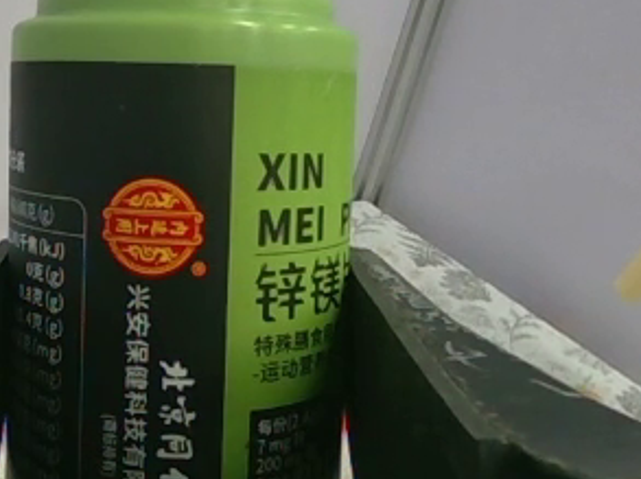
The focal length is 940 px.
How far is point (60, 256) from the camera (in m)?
0.12
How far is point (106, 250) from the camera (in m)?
0.12
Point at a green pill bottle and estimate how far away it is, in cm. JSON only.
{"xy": [180, 53], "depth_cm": 11.2}
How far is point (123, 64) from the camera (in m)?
0.11
